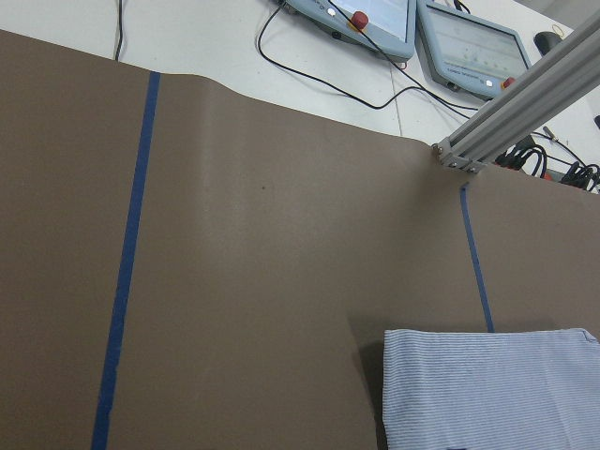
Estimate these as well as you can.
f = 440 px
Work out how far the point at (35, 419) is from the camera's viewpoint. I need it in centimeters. Approx. 29.5cm
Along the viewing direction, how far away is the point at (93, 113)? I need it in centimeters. Approx. 40.7cm
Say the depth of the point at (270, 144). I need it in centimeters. Approx. 48.0cm
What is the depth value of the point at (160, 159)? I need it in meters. Approx. 0.416m
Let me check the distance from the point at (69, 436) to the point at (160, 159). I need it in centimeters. Approx. 24.1cm
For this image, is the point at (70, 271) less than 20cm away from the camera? No
